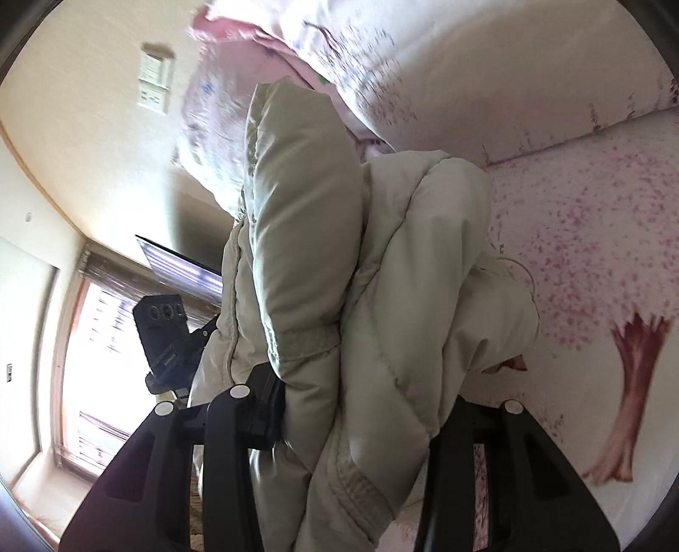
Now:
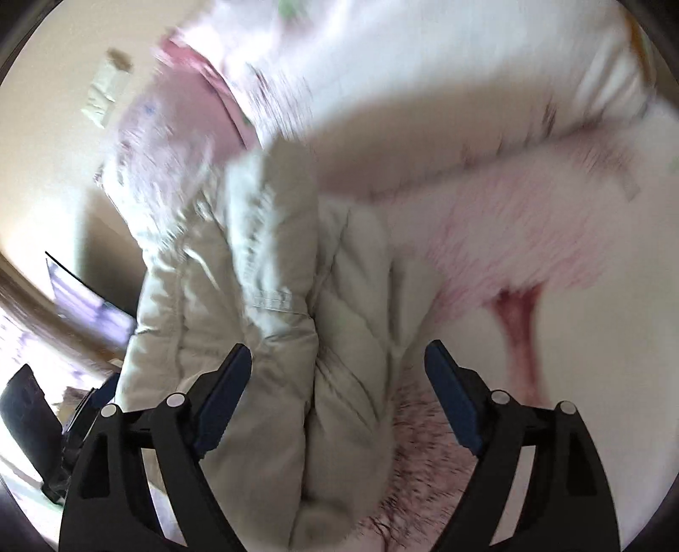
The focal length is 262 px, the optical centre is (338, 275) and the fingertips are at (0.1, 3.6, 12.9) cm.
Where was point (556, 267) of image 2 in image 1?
out of view
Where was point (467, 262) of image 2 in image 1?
[601, 271]
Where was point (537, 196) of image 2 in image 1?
[677, 187]
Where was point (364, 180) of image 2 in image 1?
[476, 143]
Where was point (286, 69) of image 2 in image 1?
[356, 22]
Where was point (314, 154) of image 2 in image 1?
[410, 114]
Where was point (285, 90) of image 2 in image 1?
[362, 44]
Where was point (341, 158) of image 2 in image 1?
[446, 118]
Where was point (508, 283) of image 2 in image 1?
[643, 309]
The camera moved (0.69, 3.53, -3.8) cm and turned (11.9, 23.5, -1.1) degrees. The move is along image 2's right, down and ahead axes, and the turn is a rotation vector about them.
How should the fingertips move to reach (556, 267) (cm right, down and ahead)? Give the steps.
Same point in image 1: out of view, so can't triangulate
Depth by eye ≈ 13.9 cm
Right of the camera ≈ 15.6 cm
Down from the camera ≈ -0.6 cm
From the fingertips = (right, down, depth) - fingertips = (15.6, -0.6, 13.9) - (0.1, 3.6, 12.9) = (15.5, -4.2, 1.0) cm
Is that point where the fingertips would close? no
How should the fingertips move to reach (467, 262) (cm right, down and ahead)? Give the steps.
Same point in image 1: (601, 271)
Lens distortion: large, but it mostly cancels out here
With the camera's turn undone = (601, 271) rotated by (-11.9, -23.5, 1.1) degrees = (444, 324)
Parallax in y = 324 - 262 = 62 px
Pixels from centre = 324 - 275 = 49 px
Depth = (focal length · move down - pixels from centre · move ahead) / parallax = (262 · 3.53 - 49 · (-3.8)) / 62 = (924.86 - (-186.2)) / 62 = 1111.06 / 62 = 17.9 cm
Right of the camera ≈ 9.7 cm
Down from the camera ≈ -1.0 cm
From the fingertips = (right, down, depth) - fingertips = (9.7, -1.0, 17.9) - (0.1, 3.6, 12.9) = (9.6, -4.6, 5.0) cm
Is that point where the fingertips would close? no
